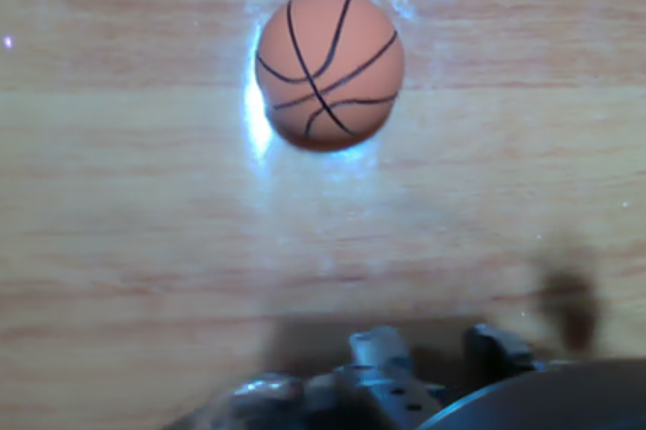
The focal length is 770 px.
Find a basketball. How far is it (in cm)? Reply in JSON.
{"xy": [328, 56], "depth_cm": 28.4}
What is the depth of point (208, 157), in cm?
34.1
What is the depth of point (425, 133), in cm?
34.2
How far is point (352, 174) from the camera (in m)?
0.341
